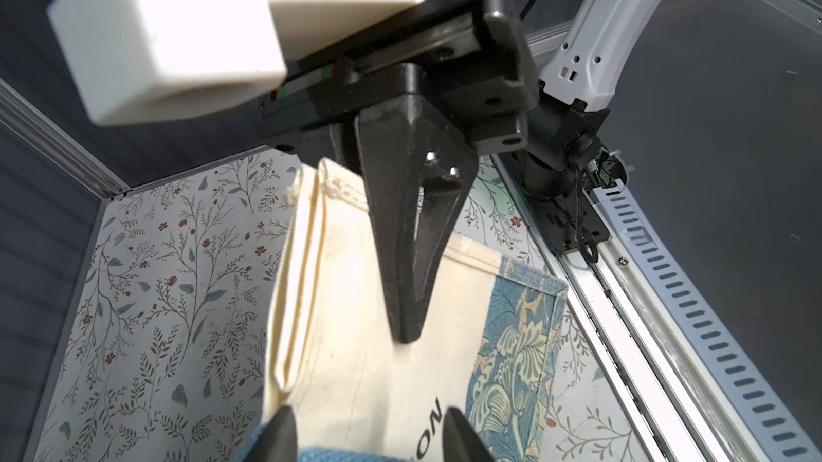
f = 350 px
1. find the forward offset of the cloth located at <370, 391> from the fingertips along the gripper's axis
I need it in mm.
14 millimetres.
